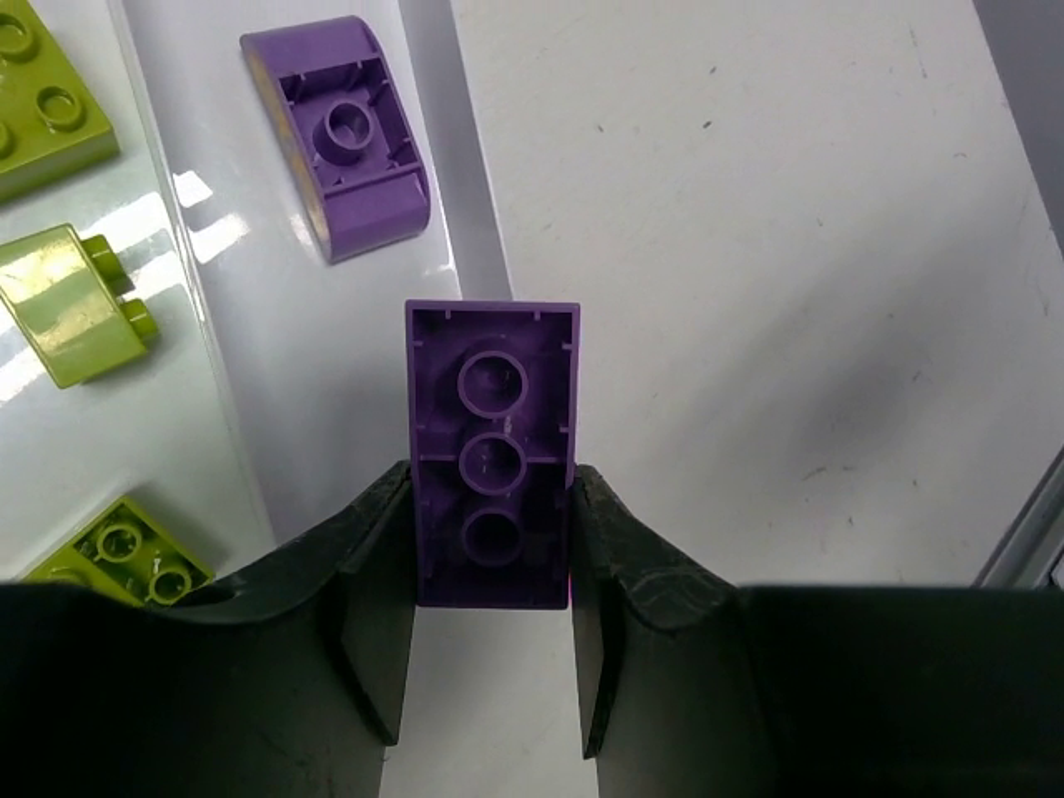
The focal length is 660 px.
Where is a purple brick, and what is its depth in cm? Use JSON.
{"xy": [489, 364], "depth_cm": 12.7}
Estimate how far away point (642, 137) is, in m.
0.25
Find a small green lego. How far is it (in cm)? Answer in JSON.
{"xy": [123, 556], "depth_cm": 15.8}
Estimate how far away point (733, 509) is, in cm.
28.0
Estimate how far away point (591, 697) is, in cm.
9.6
